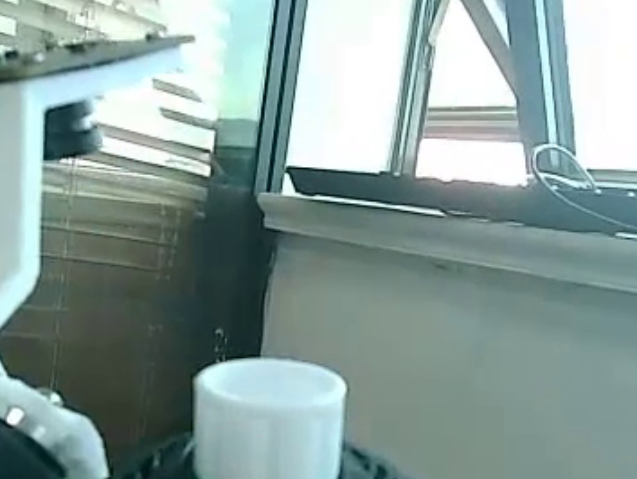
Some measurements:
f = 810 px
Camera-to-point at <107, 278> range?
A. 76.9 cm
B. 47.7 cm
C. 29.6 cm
A

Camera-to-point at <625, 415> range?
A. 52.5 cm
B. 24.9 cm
A

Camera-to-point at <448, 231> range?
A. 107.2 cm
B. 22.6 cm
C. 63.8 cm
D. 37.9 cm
C

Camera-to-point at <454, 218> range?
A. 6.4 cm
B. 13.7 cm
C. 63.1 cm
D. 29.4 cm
C

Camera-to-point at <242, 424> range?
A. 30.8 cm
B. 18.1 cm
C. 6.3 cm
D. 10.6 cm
D

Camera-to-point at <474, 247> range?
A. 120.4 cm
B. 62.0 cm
B

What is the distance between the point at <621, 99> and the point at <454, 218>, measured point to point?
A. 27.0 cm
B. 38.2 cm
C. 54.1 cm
A

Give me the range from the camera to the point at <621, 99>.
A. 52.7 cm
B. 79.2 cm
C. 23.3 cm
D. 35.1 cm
B

